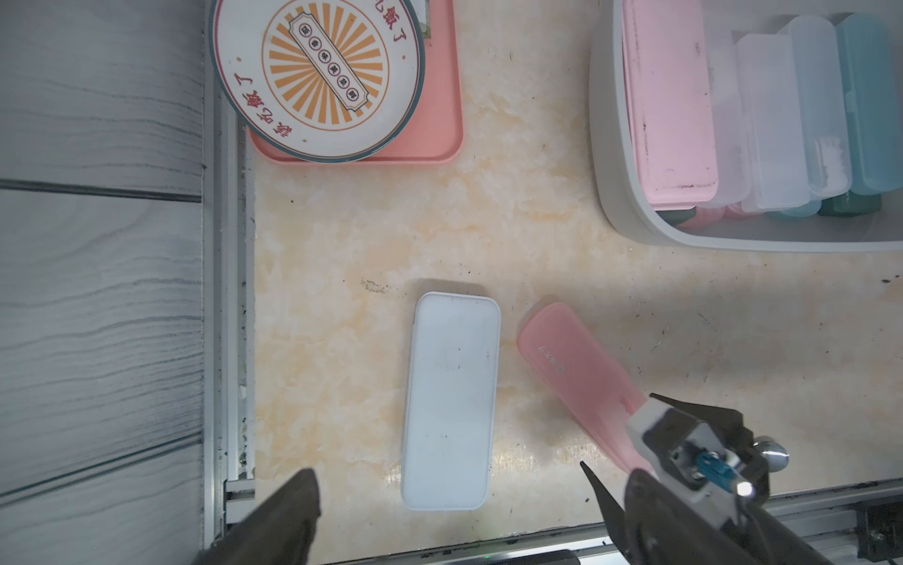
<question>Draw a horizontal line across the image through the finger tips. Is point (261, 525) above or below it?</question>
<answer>Below</answer>
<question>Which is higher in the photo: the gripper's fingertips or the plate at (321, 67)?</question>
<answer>The plate at (321, 67)</answer>
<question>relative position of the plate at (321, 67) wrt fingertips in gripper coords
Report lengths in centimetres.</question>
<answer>Left by 14.5 centimeters, up by 13.9 centimeters, forward by 33.1 centimeters</answer>
